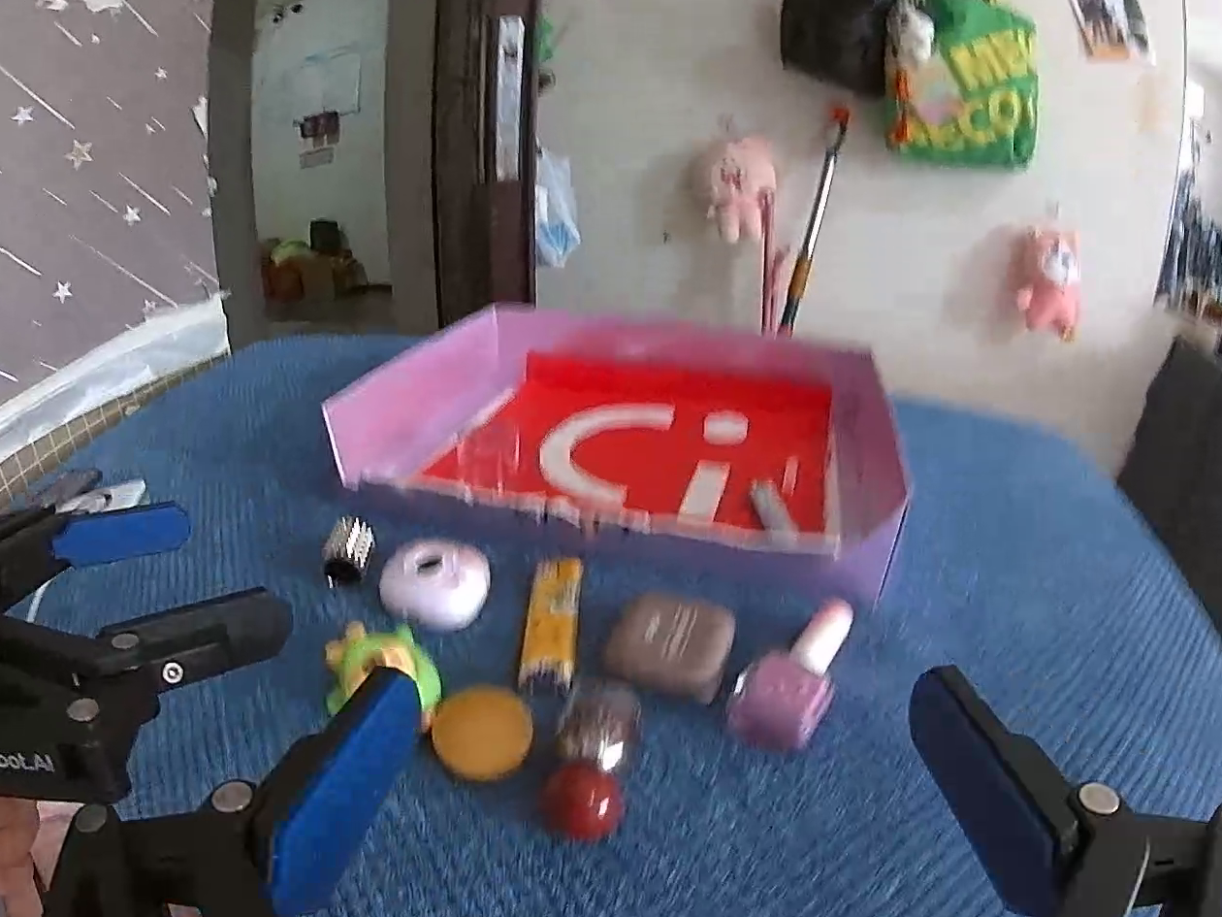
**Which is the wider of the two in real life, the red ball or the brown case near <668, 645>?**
the brown case

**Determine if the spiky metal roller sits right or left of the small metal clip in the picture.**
left

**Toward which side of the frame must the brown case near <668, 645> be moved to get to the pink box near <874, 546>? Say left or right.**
right

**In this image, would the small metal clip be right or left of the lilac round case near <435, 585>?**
right

